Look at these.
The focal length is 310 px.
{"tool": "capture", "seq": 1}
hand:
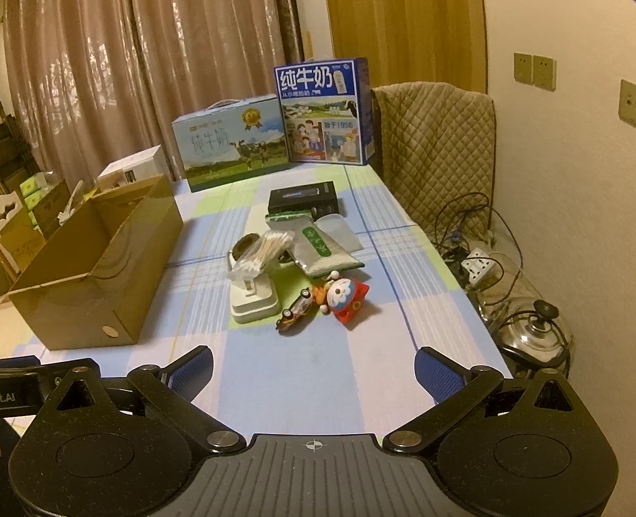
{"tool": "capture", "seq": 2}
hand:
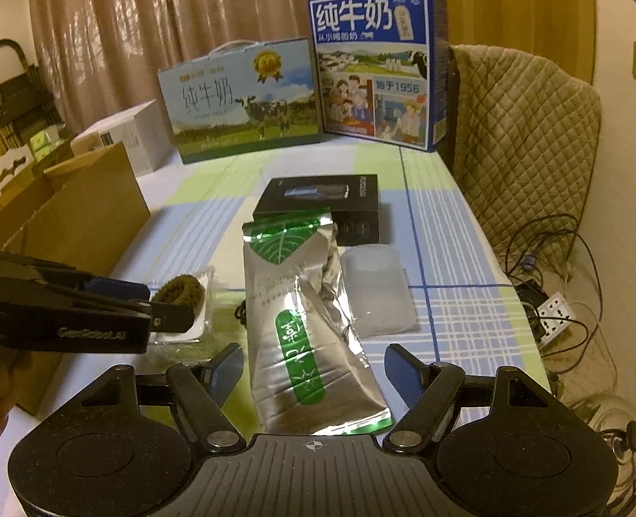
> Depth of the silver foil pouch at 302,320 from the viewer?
19.7 centimetres
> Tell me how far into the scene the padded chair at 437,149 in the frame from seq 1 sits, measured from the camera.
84.6 centimetres
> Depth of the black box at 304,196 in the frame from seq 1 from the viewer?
56.3 centimetres
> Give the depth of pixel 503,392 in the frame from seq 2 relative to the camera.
6.6 centimetres
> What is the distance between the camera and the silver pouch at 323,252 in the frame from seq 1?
41.4 centimetres
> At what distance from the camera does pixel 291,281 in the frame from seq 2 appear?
21.5 centimetres
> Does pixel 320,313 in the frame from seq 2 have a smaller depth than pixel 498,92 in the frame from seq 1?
yes
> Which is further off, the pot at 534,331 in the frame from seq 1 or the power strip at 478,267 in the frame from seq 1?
the power strip
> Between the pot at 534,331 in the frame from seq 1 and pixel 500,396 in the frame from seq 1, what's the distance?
54.9 centimetres
